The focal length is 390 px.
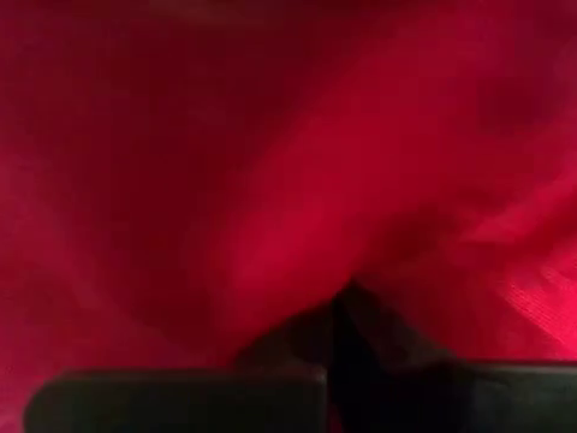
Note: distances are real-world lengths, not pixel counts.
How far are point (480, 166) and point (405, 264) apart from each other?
0.03 meters

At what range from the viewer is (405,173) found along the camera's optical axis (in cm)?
9.3

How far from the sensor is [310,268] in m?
0.09

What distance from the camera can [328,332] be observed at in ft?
0.23

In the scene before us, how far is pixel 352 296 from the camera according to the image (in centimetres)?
8.5

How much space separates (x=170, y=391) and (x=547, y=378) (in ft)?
0.11

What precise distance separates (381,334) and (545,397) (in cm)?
3.4

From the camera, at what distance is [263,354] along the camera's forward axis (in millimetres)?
61

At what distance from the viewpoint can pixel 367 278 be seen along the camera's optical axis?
0.10 metres

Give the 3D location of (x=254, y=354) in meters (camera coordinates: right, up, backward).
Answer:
(-0.005, -0.022, -0.061)

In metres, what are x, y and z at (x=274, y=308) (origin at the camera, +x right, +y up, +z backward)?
(-0.003, -0.022, -0.091)

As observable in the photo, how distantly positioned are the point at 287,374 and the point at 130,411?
0.01 m

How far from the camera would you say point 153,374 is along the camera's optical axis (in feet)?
0.11

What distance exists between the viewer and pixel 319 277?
0.304ft

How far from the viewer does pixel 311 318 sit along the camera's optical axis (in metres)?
0.07

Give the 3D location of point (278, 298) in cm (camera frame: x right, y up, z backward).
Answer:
(-0.2, -1.9, -9.1)

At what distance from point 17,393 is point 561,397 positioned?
0.379ft

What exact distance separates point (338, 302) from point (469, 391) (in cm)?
4.7
